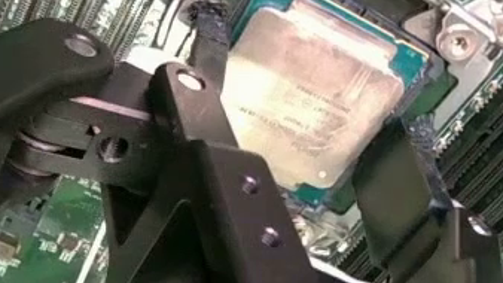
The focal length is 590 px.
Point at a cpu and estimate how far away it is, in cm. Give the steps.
Pixel: (311, 99)
Endpoints: (231, 53), (376, 131)
Apparent size = √((376 - 231)² + (131 - 53)²) = 165 px
Actual size ≈ 4.2 cm
Depth = focal length × actual size / apparent size = 590 × 4.2 / 165 = 15.0 cm
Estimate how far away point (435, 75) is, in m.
0.147
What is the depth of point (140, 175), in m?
0.111
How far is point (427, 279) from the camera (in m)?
0.109
